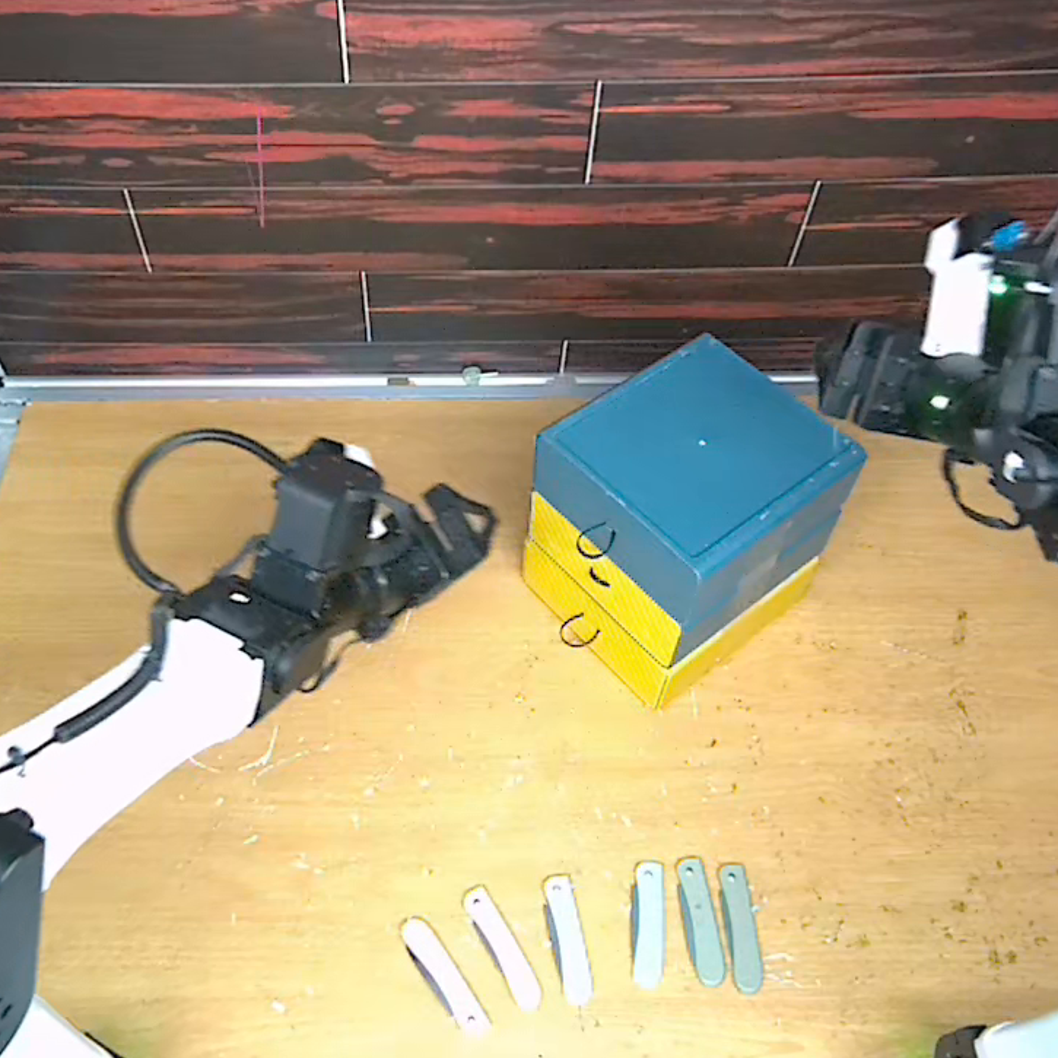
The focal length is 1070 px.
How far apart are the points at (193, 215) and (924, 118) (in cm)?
69.7
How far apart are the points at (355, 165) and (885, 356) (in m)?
0.543
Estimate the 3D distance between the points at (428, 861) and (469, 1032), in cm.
13.5
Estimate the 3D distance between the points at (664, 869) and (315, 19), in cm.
76.9
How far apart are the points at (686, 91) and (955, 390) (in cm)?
45.2
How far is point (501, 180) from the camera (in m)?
1.039
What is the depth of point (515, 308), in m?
1.176
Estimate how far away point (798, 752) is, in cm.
95.5
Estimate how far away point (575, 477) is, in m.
0.858
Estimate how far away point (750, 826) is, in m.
0.910
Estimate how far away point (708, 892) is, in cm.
86.9
